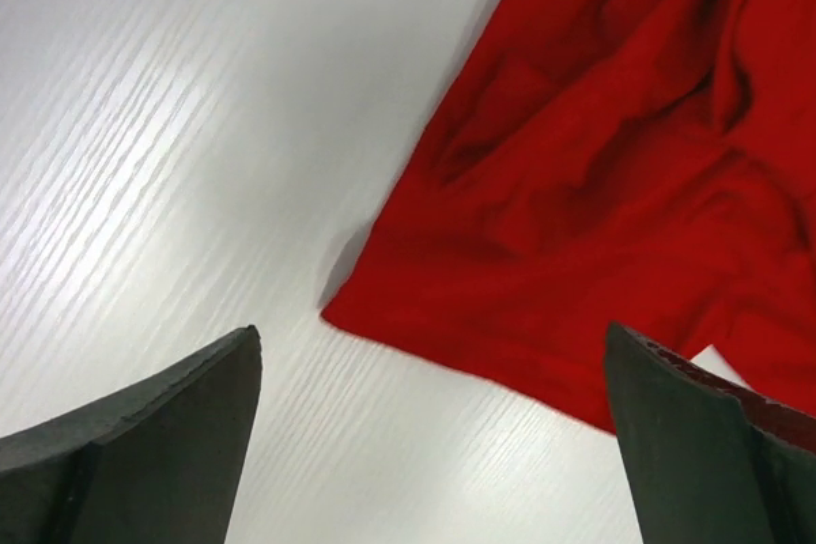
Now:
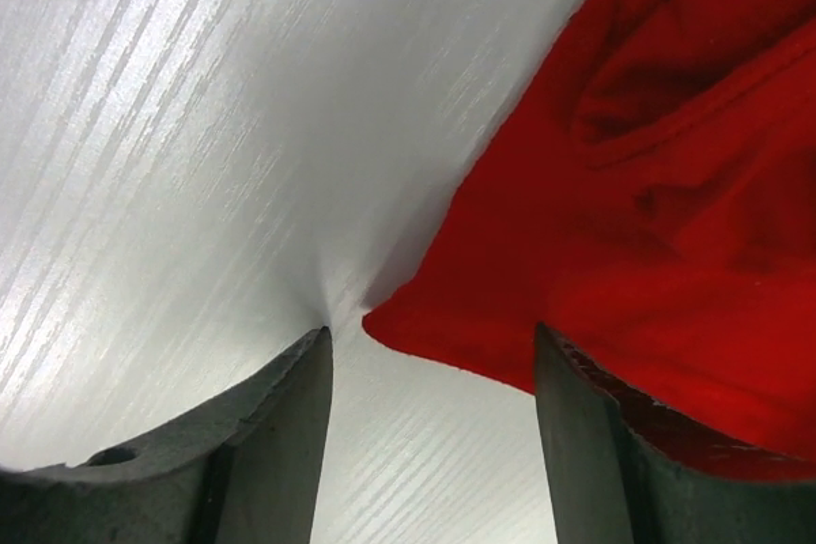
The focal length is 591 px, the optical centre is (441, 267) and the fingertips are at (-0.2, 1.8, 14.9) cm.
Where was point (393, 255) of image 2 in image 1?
[335, 271]
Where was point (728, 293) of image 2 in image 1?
[549, 286]
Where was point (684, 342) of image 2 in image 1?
[531, 324]
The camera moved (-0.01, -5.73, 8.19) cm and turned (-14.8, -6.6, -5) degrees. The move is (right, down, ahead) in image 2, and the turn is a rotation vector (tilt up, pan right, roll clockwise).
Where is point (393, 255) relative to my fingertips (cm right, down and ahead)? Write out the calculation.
Match in image 1: (335, 271)
Lens distortion: small
With the camera's turn undone = (335, 271) rotated by (14.8, 6.6, 5) degrees = (409, 110)
Parallax in y = 110 - 255 = -145 px
Pixels from centre = 110 - 267 = -157 px
Depth = (focal length * move down - pixels from centre * move ahead) / parallax = (591 * (-5.73) - (-157) * 8.19) / (-145) = (-3386.43 - (-1285.83)) / (-145) = -2100.6 / (-145) = 14.5 cm
Right of the camera = (x - centre x) * depth / focal length = (393 - 441) * 14.5 / 591 = -1.2 cm
Down from the camera = (y - centre y) * depth / focal length = (255 - 267) * 14.5 / 591 = -0.3 cm
From the fingertips = (right, down, depth) - fingertips = (-1.2, -0.3, 14.5) - (-0.2, 1.8, 14.9) = (-1.0, -2.1, -0.4) cm
Between the fingers? maybe
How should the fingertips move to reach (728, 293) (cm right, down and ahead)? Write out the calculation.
Match in image 1: (549, 286)
Lens distortion: small
With the camera's turn undone = (549, 286) rotated by (14.8, 6.6, 5) degrees = (630, 142)
Parallax in y = 142 - 293 = -151 px
Pixels from centre = 142 - 267 = -125 px
Depth = (focal length * move down - pixels from centre * move ahead) / parallax = (591 * (-5.73) - (-125) * 8.19) / (-151) = (-3386.43 - (-1023.75)) / (-151) = -2362.68 / (-151) = 15.6 cm
Right of the camera = (x - centre x) * depth / focal length = (728 - 441) * 15.6 / 591 = 7.6 cm
Down from the camera = (y - centre y) * depth / focal length = (293 - 267) * 15.6 / 591 = 0.7 cm
From the fingertips = (right, down, depth) - fingertips = (7.6, 0.7, 15.6) - (-0.2, 1.8, 14.9) = (7.8, -1.1, 0.7) cm
Between the fingers? no
